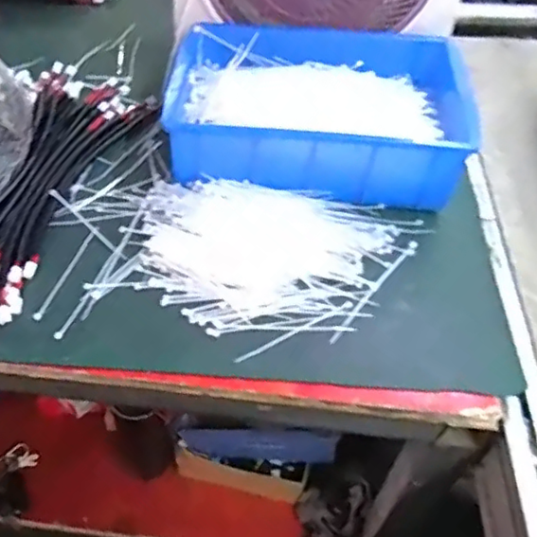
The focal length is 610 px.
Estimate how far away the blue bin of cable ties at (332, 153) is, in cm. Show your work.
Edges: (164, 97), (479, 128)
True span ~ 33.9 cm
Span in pixels = sqrt((479 - 164)**2 + (128 - 97)**2) = 317 px
Distance from the camera = focal length * true span / span in pixels = 610 * 33.9 / 317 = 65.2 cm
